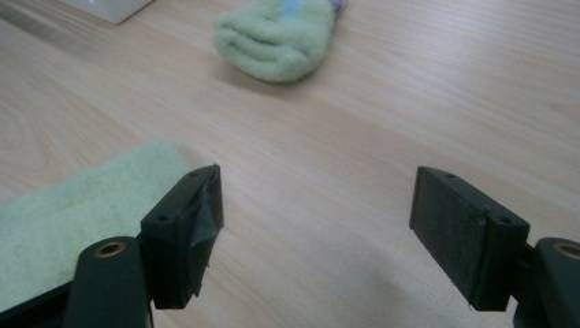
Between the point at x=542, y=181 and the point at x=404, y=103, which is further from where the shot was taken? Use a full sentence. Of the two, the point at x=404, y=103 and the point at x=542, y=181, the farther is the point at x=404, y=103.
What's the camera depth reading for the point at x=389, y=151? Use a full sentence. The range from the camera to the point at x=389, y=151 is 158 mm.
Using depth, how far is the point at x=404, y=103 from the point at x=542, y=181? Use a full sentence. Between the point at x=404, y=103 and the point at x=542, y=181, the distance is 77 mm.
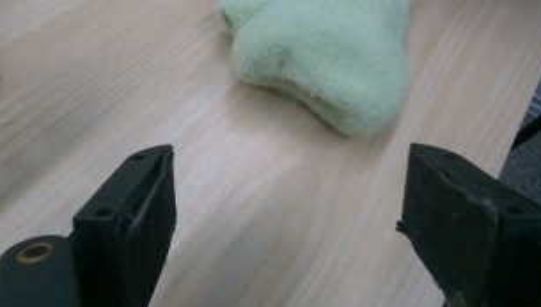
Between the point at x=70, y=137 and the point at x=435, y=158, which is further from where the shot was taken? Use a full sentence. Of the two, the point at x=435, y=158 and the point at x=70, y=137, the farther is the point at x=70, y=137.
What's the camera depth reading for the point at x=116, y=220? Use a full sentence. The range from the camera to the point at x=116, y=220 is 63 mm.
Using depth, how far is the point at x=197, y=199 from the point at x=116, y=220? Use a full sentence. Between the point at x=197, y=199 and the point at x=116, y=220, the distance is 72 mm.
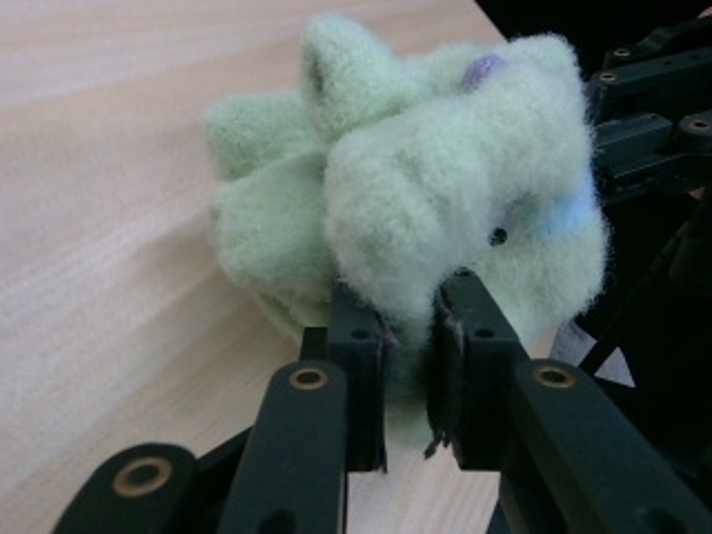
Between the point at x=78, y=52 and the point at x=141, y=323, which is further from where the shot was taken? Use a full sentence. Of the two, the point at x=141, y=323 and the point at x=78, y=52, the farther is the point at x=78, y=52.
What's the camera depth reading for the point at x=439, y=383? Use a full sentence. The range from the camera to the point at x=439, y=383 is 87 mm.
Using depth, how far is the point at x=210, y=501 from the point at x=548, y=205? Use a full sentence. Between the point at x=210, y=501 and the point at x=548, y=205, the distance is 90 mm.
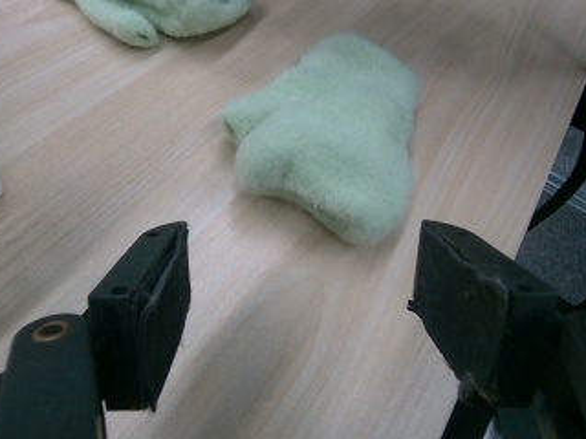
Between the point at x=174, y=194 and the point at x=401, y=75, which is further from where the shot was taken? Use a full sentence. Of the two, the point at x=401, y=75 and the point at x=174, y=194, the farther is the point at x=401, y=75.
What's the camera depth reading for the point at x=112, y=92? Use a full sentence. The range from the camera to the point at x=112, y=92 is 183 mm.
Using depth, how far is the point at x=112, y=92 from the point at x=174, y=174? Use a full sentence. Between the point at x=112, y=92 and the point at x=174, y=174, the distance is 57 mm.
